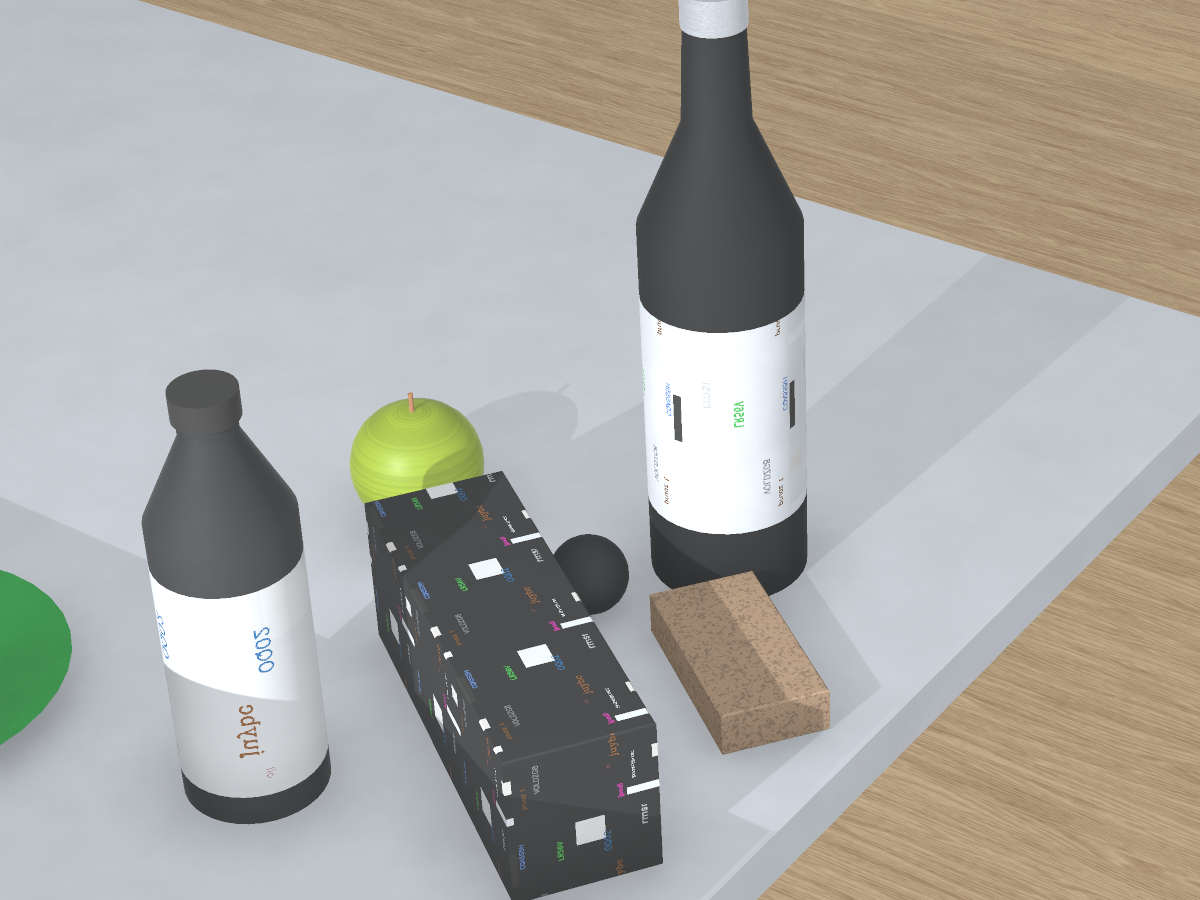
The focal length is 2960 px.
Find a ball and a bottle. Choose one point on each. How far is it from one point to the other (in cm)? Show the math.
Ball: pixel (594, 570), depth ~ 138.1 cm
Bottle: pixel (234, 614), depth ~ 122.7 cm
Gap in the image plane ~ 15.0 cm
Depth gap = 138.1 - 122.7 = 15.4 cm
Distance = sqrt(gap in the image plane**2 + depth gap**2) = sqrt(15.0**2 + 15.4**2) = 21.5 cm
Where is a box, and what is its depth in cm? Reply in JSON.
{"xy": [515, 687], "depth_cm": 123.6}
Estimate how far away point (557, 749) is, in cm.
120.2
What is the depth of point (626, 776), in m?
1.22
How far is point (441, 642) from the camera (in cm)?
126.5
